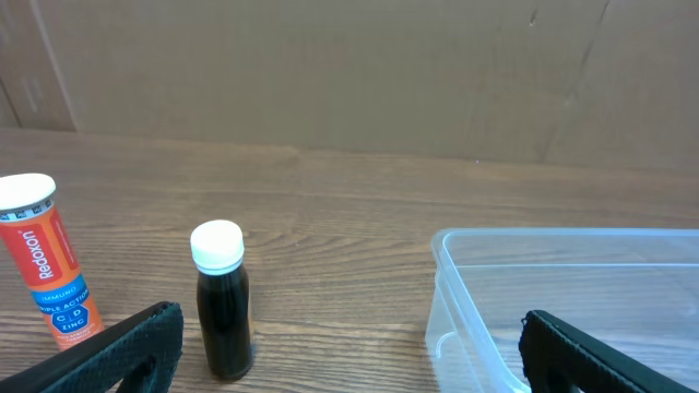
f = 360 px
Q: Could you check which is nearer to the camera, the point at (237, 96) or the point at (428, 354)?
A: The point at (428, 354)
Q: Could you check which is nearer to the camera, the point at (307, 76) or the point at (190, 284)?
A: The point at (190, 284)
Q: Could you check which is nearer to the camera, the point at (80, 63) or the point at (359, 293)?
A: The point at (359, 293)
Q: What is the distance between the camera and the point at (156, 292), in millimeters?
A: About 310 mm
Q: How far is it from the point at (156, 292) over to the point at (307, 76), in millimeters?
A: About 375 mm
